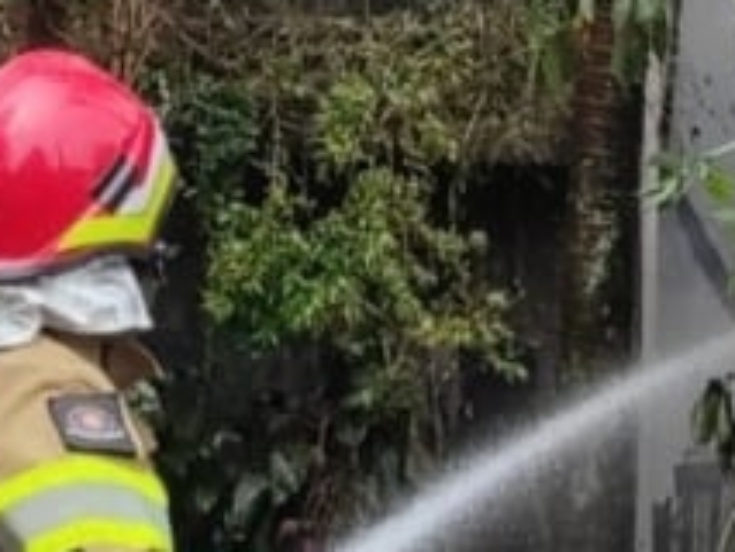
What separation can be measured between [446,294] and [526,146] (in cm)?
60

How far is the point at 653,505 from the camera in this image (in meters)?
7.19

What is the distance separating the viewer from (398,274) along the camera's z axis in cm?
650

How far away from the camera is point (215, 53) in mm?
7182

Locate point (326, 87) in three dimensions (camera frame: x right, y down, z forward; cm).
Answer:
(-14, -64, 694)

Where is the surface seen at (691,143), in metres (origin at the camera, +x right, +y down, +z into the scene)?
(1.17, -0.48, 7.33)

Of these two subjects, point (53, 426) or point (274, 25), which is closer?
point (53, 426)

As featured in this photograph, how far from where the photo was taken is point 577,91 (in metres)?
6.46

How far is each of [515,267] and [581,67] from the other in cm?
129

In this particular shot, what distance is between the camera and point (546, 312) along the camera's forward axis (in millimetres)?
7377

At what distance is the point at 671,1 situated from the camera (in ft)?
17.8

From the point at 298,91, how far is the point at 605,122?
1.15m

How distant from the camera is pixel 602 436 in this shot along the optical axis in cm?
683

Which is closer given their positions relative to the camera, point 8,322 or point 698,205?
point 8,322

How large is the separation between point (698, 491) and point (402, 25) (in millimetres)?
1883

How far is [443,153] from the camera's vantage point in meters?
6.68

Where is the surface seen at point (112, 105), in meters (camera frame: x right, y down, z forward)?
(-0.36, -0.24, 2.88)

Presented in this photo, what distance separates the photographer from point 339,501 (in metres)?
6.97

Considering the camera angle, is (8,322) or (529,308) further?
(529,308)

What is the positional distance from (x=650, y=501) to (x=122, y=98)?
4.65 m

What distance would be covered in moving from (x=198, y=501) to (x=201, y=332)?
2.34 feet
